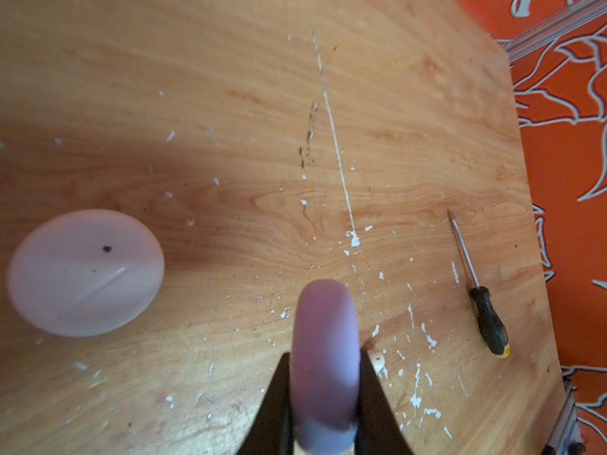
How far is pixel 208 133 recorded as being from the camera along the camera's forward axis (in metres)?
0.162

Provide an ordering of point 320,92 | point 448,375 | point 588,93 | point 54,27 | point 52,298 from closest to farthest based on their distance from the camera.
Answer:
point 52,298, point 54,27, point 320,92, point 448,375, point 588,93

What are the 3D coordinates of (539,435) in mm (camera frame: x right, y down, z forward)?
(381, 314, 396)

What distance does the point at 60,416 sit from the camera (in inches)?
4.63

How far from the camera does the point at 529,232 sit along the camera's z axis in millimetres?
487

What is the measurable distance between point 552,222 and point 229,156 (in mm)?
731

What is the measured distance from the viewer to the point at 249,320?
164 mm

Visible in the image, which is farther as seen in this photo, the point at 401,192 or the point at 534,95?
the point at 534,95

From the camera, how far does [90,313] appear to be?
0.360ft

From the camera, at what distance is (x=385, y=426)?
0.063m

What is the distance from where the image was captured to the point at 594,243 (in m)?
0.495

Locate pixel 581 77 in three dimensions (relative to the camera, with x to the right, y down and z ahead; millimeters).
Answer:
(593, -299, 492)

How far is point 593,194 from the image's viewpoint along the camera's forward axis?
1.610 ft

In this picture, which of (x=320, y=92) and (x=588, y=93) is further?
(x=588, y=93)

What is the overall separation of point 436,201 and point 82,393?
0.332 meters

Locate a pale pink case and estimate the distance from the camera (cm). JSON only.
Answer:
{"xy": [84, 272], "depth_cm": 10.9}

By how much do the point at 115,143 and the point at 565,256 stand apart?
0.800 metres

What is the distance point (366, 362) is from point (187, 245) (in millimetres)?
112
